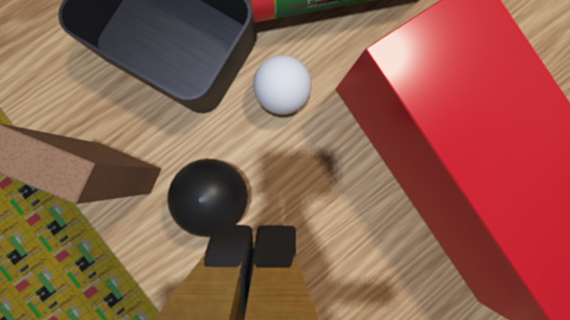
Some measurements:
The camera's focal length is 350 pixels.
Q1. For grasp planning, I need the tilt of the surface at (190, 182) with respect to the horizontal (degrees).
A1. 29

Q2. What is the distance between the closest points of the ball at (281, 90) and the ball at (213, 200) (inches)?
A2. 1.9

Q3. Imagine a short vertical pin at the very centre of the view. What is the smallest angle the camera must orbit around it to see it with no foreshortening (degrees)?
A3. 86

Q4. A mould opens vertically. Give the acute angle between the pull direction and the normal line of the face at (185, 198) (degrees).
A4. 22

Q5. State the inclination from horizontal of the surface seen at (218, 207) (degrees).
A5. 25

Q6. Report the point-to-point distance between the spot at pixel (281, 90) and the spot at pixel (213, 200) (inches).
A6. 3.4

